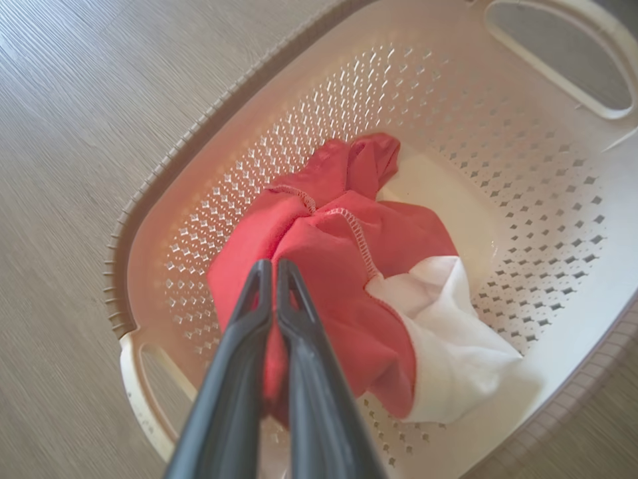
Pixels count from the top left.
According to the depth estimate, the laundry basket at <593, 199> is 20 cm from the camera.
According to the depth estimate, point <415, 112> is 26 cm from the camera.
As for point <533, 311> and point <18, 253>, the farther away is point <18, 253>.
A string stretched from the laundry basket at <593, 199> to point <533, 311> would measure 8 cm.
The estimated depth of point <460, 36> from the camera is 20 cm.
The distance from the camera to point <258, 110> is 21 cm.
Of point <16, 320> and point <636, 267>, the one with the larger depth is point <16, 320>.
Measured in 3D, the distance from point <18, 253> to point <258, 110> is 34 cm.
